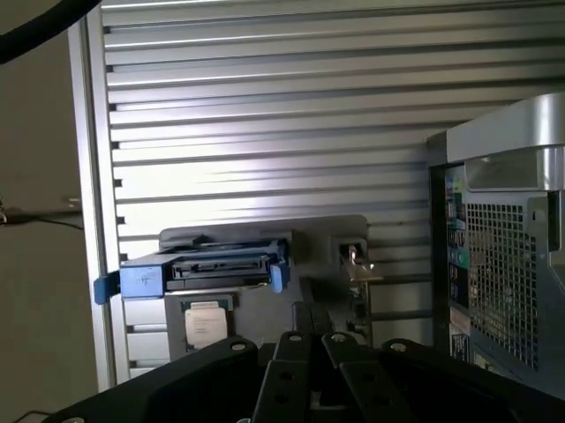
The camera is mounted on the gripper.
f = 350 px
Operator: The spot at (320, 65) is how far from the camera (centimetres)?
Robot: 36.0 centimetres
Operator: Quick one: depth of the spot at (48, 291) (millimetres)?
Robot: 1249 millimetres
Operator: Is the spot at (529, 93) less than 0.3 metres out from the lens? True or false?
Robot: false
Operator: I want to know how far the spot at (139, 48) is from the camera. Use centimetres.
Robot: 36.4 centimetres
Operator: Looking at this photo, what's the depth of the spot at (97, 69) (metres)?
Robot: 0.365 metres
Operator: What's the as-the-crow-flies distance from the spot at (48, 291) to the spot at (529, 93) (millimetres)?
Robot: 1479 millimetres
